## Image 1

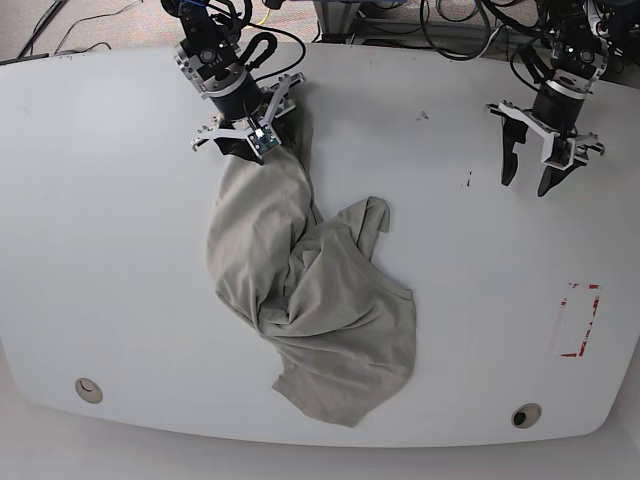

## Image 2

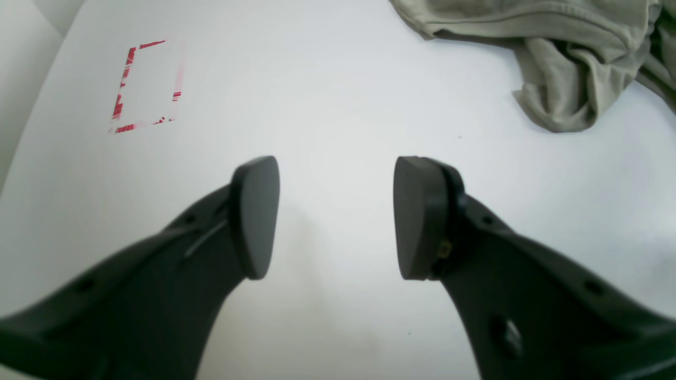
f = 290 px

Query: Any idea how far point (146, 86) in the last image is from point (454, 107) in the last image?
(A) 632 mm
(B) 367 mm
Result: (B)
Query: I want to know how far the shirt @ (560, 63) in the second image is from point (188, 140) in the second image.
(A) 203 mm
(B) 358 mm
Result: (B)
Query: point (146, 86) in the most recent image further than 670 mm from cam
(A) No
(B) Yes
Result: (A)
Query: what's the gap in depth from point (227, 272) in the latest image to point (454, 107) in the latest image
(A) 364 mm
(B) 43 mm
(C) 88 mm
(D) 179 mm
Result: (D)
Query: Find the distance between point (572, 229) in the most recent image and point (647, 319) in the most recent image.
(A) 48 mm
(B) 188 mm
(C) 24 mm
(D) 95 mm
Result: (B)
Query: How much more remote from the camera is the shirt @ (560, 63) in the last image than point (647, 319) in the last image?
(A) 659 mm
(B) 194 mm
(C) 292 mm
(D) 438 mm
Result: (B)
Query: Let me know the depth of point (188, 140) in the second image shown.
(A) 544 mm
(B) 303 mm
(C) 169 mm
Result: (B)
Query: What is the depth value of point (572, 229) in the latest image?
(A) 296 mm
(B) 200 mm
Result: (B)
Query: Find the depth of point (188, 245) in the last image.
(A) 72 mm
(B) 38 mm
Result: (A)
